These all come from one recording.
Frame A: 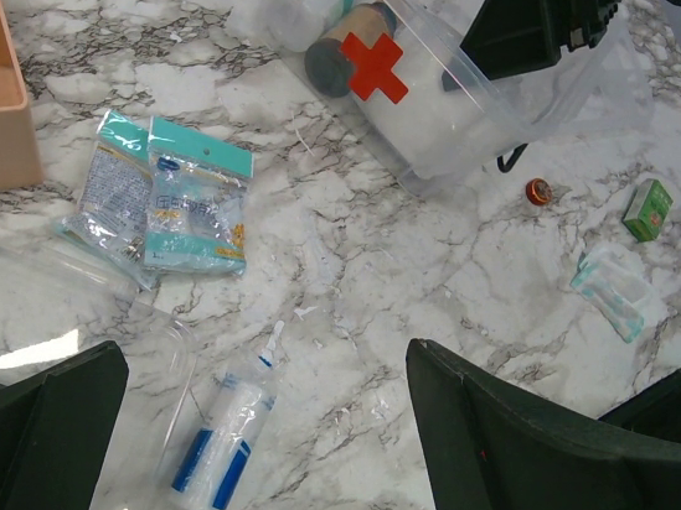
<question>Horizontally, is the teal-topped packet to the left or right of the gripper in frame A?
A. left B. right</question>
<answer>A</answer>
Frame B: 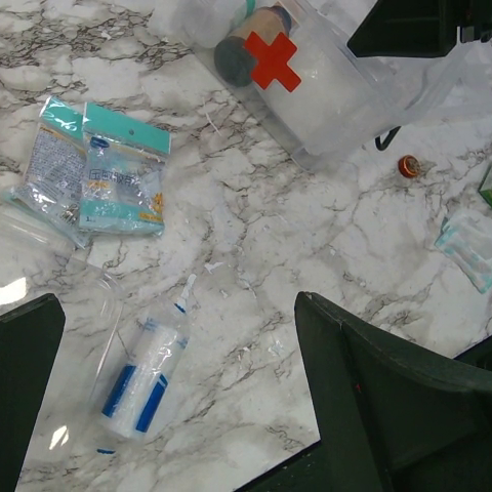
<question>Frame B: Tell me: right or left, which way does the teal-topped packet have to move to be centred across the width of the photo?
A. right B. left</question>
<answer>A</answer>
